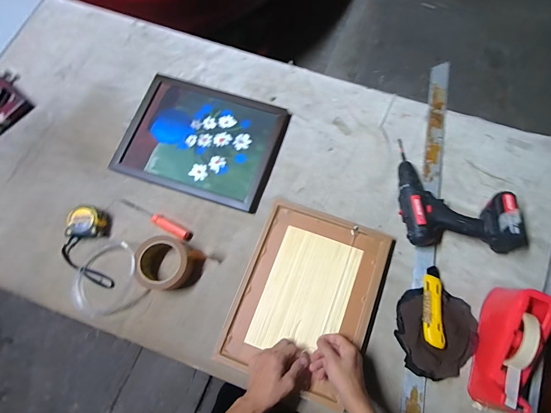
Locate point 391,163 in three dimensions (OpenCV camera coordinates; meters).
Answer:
(0.258, -0.096, 0.696)

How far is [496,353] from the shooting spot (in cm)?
51.2

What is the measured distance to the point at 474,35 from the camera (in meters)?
1.505

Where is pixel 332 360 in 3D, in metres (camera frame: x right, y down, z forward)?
(0.096, 0.255, 0.528)

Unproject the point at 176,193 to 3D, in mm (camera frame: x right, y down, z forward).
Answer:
(-213, -29, 737)

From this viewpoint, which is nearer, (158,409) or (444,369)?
(444,369)

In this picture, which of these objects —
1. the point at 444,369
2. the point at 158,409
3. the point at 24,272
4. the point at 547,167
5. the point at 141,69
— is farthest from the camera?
the point at 158,409

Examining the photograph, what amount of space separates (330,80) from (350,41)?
1.165 m

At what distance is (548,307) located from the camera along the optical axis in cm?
48.2

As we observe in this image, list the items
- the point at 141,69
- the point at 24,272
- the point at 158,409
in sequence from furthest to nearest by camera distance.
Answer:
1. the point at 158,409
2. the point at 141,69
3. the point at 24,272

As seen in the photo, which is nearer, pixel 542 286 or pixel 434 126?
pixel 542 286

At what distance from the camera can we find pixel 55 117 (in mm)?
835

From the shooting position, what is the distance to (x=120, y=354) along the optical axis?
1356 mm

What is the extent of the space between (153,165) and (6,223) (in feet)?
1.100

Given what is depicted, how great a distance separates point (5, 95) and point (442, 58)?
1.669 meters

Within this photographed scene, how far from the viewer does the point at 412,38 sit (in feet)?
5.353

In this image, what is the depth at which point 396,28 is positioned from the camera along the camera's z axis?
1687 millimetres

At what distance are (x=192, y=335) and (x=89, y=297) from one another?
0.217m

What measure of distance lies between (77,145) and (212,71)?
0.358 meters

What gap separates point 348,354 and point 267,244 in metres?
0.258

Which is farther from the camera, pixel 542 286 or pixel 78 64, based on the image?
pixel 78 64

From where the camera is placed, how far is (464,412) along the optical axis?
536 mm

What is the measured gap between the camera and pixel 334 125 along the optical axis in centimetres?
74.4
